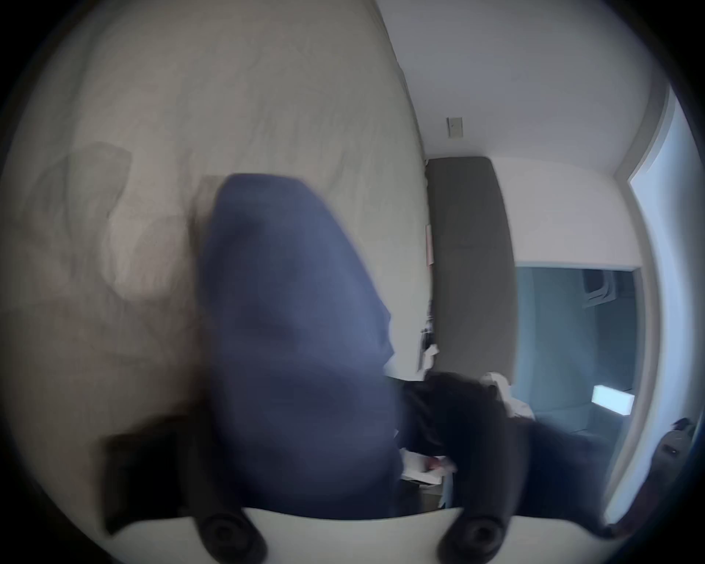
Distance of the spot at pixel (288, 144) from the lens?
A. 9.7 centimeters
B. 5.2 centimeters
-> A. 9.7 centimeters
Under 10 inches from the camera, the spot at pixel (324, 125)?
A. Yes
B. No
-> A. Yes
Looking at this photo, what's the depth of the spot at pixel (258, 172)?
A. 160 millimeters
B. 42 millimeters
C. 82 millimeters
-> C. 82 millimeters
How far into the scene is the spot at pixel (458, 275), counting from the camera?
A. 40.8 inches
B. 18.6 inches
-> A. 40.8 inches
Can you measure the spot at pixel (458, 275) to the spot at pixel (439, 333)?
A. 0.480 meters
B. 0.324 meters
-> B. 0.324 meters
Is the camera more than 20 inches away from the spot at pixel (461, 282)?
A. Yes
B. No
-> A. Yes
